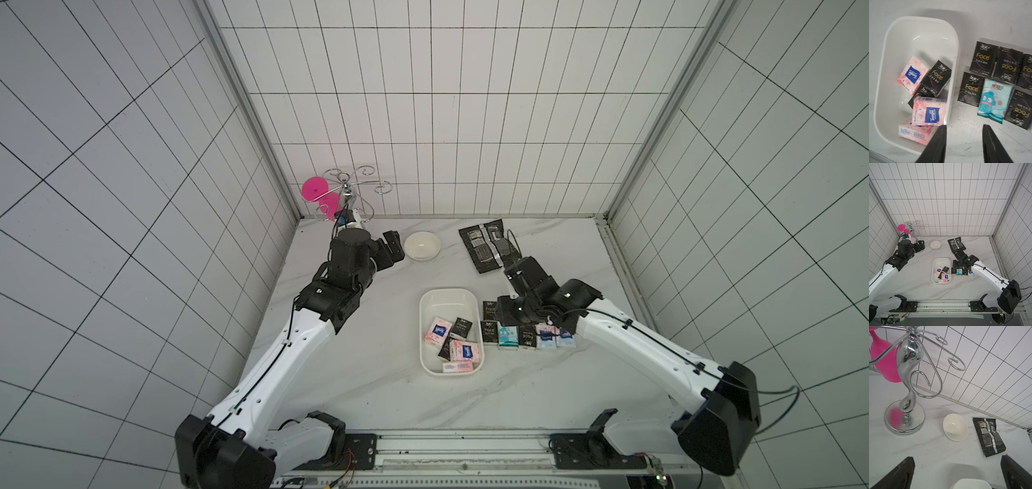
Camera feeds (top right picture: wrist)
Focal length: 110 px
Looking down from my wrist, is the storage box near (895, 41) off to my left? yes
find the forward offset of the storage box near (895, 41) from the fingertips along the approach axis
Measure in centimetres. 18.5
